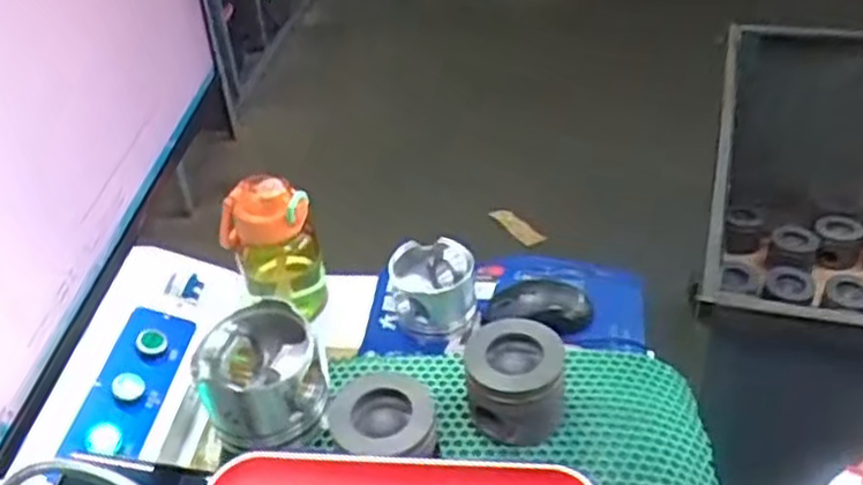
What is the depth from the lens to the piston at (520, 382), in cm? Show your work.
Opposite edges: (514, 318), (514, 445)
True size across the view ≈ 11.6 cm
Size in the image = 445 - 318 = 127 px
Focal length ≈ 800 px
Depth = focal length * true size / size in the image = 800 * 11.6 / 127 = 73.1 cm
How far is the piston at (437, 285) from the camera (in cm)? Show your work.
Opposite edges: (442, 236), (442, 335)
True size across the view ≈ 10.7 cm
Size in the image = 335 - 236 = 99 px
Depth = focal length * true size / size in the image = 800 * 10.7 / 99 = 86.5 cm
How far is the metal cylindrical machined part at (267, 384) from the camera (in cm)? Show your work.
Opposite edges: (260, 300), (260, 450)
True size across the view ≈ 14.0 cm
Size in the image = 450 - 300 = 150 px
Depth = focal length * true size / size in the image = 800 * 14.0 / 150 = 74.7 cm
